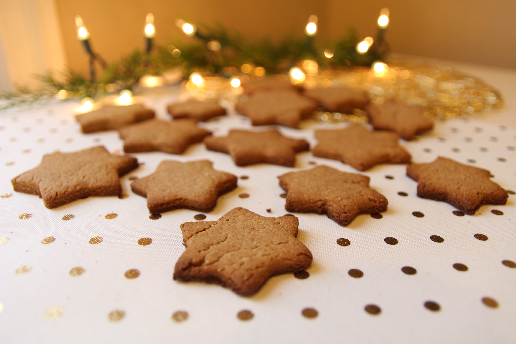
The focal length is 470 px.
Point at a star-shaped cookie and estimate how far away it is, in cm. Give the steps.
Position in the image: (241, 250)
Edge pixels: (179, 257), (305, 246)
Size in the image = sqrt((305 - 179)^2 + (257 - 246)^2) = 126 px
Actual size: about 5.8 cm
Depth = focal length * actual size / size in the image = 470 * 5.8 / 126 = 21.6 cm
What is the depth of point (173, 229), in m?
0.245
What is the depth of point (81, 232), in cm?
24.2
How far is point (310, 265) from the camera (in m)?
0.220
